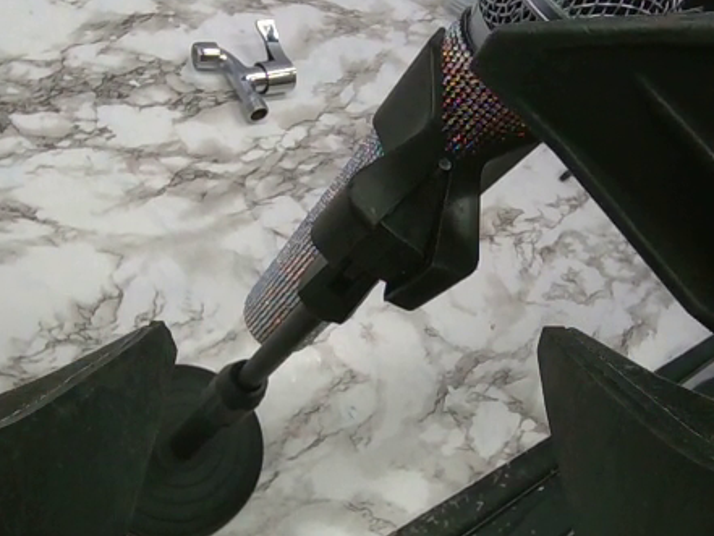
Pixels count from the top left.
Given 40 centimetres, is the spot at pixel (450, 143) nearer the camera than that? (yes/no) yes
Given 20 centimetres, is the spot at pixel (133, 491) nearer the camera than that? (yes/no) yes
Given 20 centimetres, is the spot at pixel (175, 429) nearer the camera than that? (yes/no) no
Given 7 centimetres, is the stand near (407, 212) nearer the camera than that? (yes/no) no
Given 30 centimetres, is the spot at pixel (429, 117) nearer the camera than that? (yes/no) yes
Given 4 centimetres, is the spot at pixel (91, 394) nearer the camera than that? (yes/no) no
